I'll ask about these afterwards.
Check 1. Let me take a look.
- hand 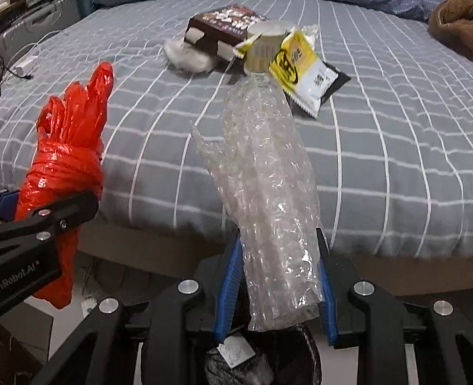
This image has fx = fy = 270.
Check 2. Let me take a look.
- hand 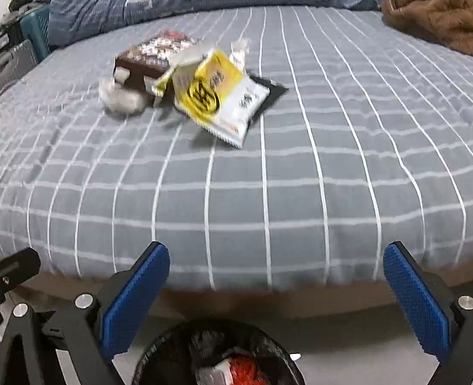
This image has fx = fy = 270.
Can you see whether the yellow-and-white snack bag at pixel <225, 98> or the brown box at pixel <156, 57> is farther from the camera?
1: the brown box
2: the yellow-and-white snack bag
1

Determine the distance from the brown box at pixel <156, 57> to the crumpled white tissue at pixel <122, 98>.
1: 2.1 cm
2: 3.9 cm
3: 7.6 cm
3

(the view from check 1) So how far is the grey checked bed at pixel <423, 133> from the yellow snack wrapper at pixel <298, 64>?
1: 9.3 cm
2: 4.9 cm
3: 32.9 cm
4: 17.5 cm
4

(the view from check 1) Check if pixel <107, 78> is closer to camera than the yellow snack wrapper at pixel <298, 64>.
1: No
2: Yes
2

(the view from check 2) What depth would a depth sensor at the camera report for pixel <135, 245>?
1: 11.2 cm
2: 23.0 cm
2

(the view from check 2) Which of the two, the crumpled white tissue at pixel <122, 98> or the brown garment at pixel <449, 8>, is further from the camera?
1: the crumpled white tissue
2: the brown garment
2

